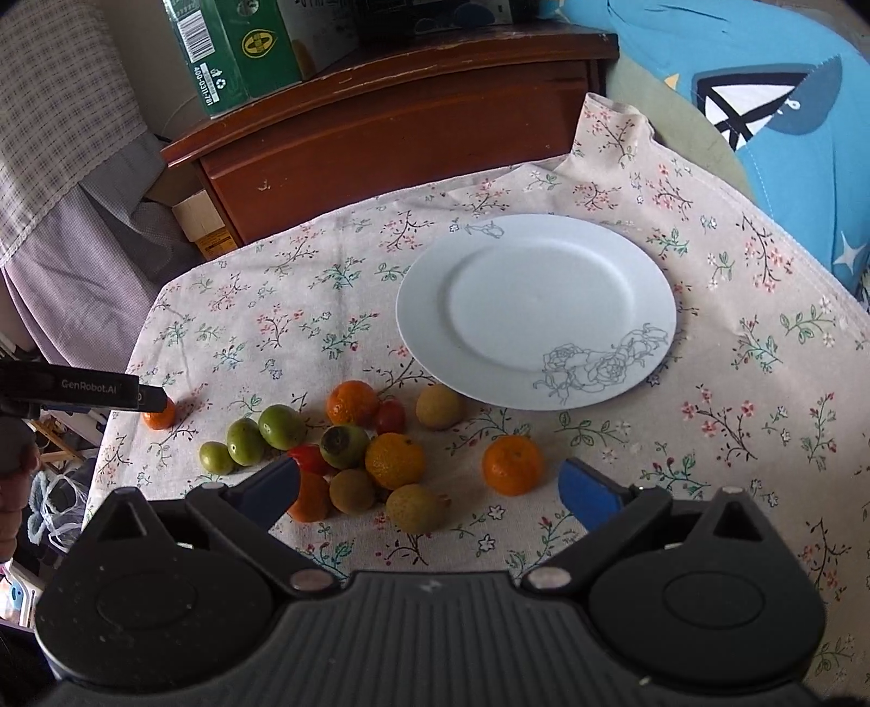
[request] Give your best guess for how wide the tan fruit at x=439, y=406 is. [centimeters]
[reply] 3 cm
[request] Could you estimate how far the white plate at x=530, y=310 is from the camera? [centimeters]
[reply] 29 cm
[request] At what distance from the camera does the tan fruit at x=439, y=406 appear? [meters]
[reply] 0.24 m
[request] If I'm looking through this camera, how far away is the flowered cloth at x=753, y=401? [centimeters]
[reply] 20 cm
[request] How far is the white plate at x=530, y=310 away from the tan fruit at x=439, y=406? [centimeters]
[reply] 10 cm
